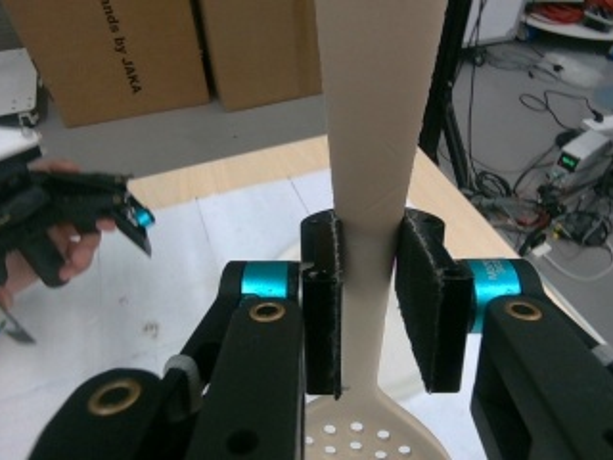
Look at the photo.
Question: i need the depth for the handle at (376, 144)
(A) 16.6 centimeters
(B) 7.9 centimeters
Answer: B

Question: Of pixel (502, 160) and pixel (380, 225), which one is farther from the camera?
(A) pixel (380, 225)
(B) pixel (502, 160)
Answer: B

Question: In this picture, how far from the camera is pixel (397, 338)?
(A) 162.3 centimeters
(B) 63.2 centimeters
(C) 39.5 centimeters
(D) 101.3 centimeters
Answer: C

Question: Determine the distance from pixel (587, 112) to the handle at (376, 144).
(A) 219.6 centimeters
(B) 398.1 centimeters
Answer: A

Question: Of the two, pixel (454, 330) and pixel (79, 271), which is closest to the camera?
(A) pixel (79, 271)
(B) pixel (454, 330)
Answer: B

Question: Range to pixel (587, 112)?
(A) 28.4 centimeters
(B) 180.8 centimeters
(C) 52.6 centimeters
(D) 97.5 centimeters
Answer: B

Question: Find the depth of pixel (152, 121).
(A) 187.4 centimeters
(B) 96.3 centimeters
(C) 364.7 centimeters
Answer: A

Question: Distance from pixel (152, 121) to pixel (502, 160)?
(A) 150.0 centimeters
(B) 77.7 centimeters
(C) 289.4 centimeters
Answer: A

